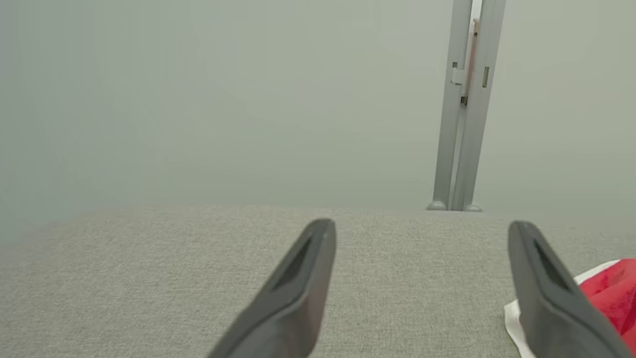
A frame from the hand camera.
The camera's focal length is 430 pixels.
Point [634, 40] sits 0.66 meters from the camera.
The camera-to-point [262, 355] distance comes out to 0.07 meters.
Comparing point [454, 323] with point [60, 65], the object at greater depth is point [60, 65].
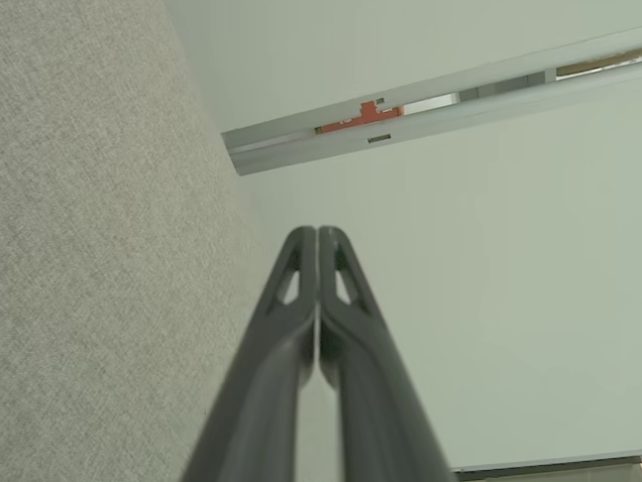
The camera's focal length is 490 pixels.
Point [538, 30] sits 0.65 meters from the camera.
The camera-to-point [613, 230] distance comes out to 0.81 meters.
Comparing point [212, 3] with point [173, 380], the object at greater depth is point [212, 3].
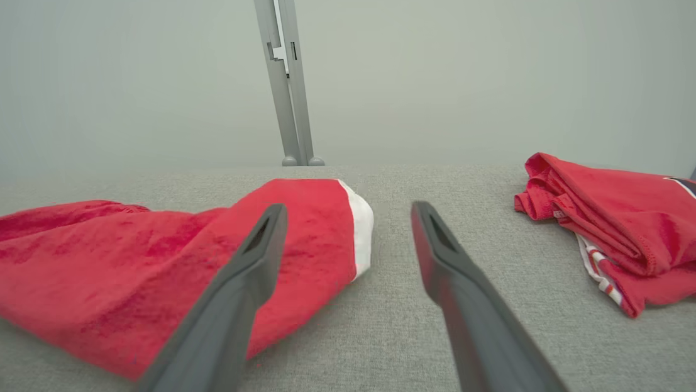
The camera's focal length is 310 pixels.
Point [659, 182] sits 0.29 meters from the camera.
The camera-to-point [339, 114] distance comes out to 0.70 meters.
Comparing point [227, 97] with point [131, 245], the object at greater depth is point [227, 97].
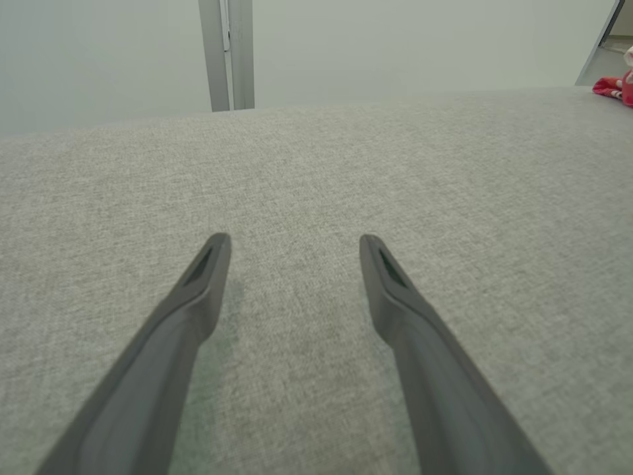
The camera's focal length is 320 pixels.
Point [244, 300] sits 0.11 meters from the camera.
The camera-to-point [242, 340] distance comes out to 0.10 meters.
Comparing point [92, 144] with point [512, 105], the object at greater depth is point [512, 105].
